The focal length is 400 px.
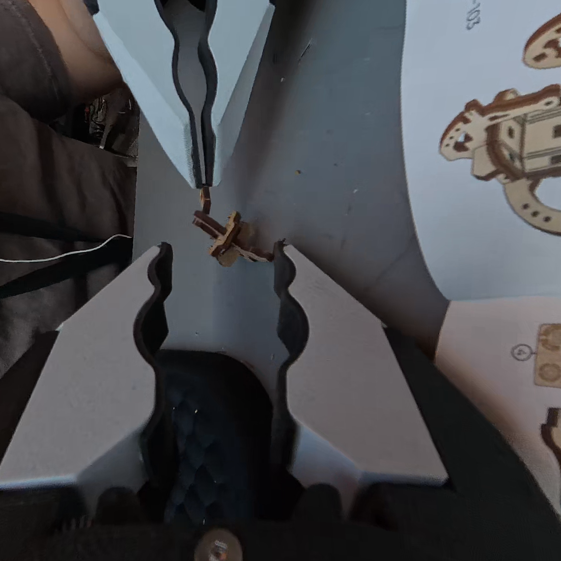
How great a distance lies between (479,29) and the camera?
0.093 m

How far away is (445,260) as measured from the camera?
10.1 centimetres

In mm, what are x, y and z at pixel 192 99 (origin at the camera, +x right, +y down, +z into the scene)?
(-60, -119, 255)

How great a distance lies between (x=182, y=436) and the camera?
0.181 meters

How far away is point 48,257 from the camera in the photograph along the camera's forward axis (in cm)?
30.5

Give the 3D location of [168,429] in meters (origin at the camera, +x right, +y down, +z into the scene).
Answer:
(-0.056, 0.073, 0.188)

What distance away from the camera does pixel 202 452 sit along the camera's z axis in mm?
166

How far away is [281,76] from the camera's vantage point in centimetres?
17.7

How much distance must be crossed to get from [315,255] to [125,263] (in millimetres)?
247

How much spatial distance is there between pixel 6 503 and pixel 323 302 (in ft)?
0.254

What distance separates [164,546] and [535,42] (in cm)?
10.8

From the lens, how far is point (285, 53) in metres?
0.177

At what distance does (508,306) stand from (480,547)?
0.175 feet

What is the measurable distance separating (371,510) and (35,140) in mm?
389

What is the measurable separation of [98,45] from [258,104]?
273 mm

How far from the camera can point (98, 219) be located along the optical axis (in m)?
0.349

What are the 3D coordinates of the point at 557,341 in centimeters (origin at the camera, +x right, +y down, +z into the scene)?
(5.3, 1.2, 8.6)

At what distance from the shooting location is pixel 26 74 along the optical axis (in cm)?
34.5
